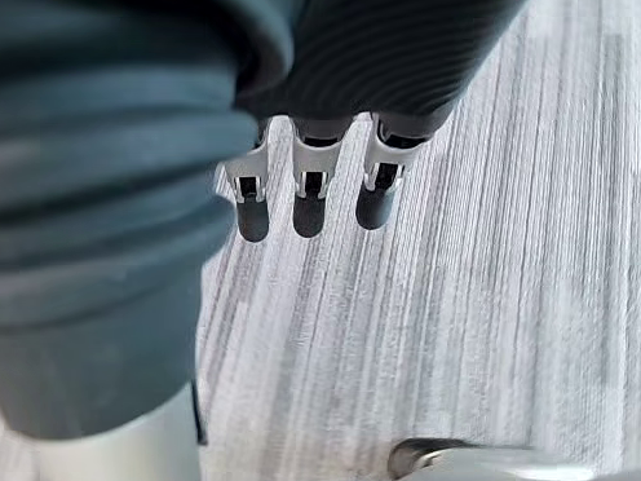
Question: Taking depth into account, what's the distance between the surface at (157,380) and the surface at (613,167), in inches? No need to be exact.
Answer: 25 in

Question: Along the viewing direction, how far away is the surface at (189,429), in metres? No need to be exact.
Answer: 0.07 m

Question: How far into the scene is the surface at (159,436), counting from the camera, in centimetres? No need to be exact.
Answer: 6 cm

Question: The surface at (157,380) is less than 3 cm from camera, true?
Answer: No

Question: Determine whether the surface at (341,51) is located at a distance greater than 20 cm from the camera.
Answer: No

